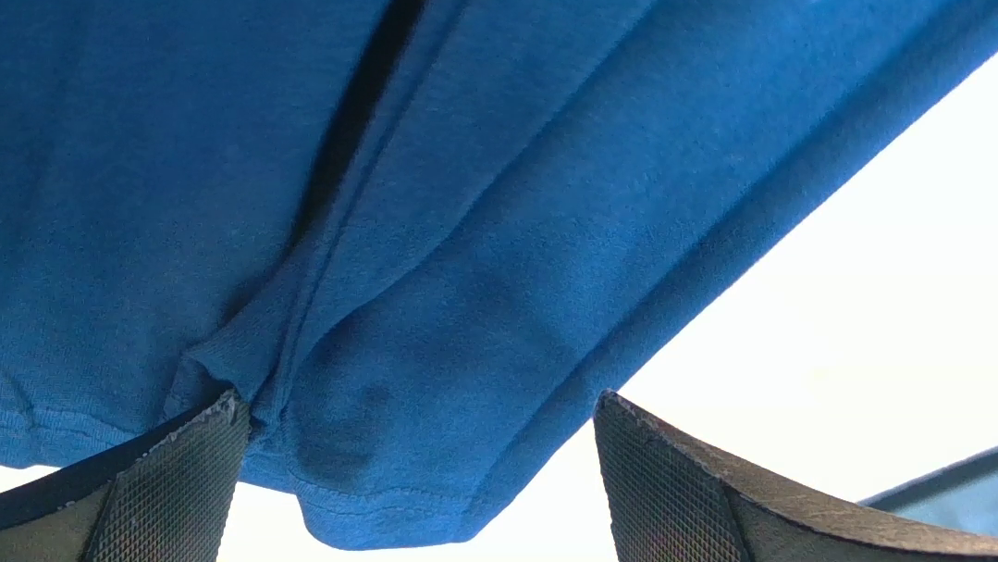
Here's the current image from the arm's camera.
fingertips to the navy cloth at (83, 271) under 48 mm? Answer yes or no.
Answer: no
